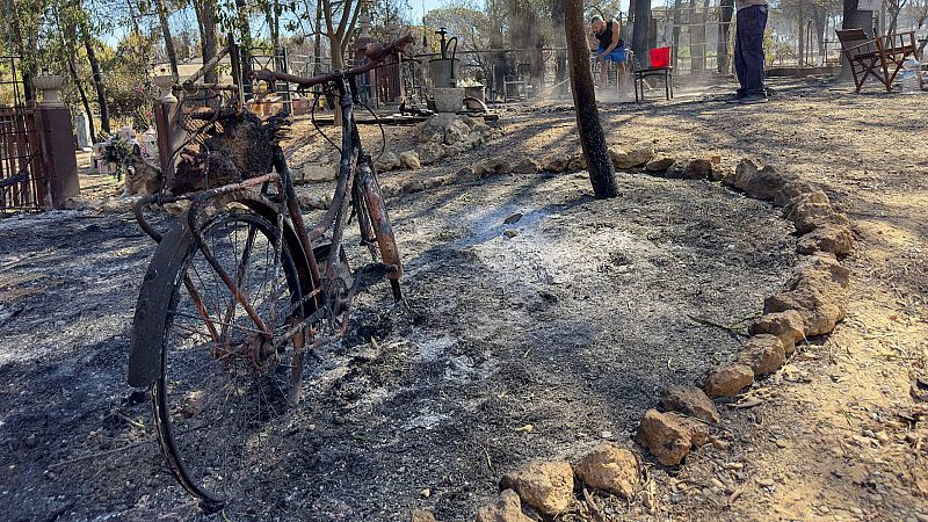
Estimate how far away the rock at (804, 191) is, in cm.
478.9
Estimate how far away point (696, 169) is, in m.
5.91
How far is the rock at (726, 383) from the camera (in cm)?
267.4
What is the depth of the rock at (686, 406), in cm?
254.1
